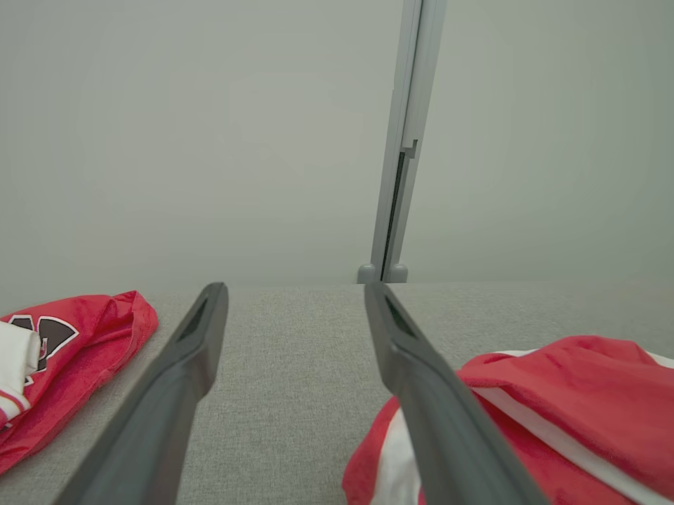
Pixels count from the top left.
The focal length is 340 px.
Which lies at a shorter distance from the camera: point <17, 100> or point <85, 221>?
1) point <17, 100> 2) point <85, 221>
1) point <17, 100>

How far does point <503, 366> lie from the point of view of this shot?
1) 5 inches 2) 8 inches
2) 8 inches

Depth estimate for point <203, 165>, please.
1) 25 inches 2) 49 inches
1) 25 inches

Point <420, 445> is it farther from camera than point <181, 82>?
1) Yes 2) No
2) No

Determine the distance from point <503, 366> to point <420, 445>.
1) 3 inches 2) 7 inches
2) 7 inches

